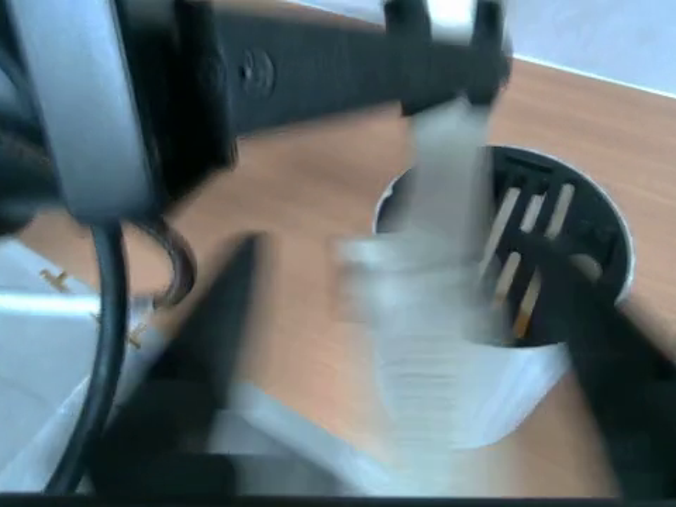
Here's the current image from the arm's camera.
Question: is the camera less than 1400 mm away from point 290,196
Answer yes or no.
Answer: Yes.

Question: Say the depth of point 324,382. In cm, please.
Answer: 42.4 cm.

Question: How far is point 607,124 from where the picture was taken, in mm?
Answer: 593 mm.

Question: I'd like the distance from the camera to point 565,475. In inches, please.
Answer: 14.0 in.

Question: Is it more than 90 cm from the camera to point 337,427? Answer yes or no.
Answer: No.

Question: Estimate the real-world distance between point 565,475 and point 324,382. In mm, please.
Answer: 215 mm.

